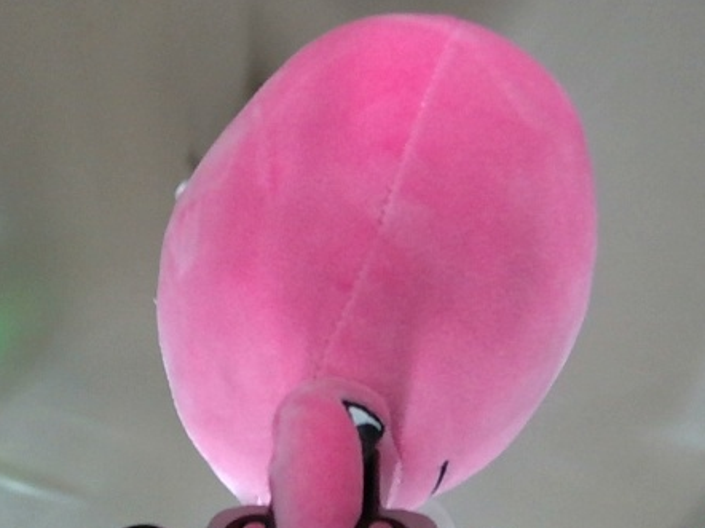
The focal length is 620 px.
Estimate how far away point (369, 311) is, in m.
0.162
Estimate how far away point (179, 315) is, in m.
0.176
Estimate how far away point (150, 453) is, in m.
0.838
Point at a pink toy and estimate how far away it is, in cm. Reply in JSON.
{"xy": [378, 251], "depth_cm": 16.6}
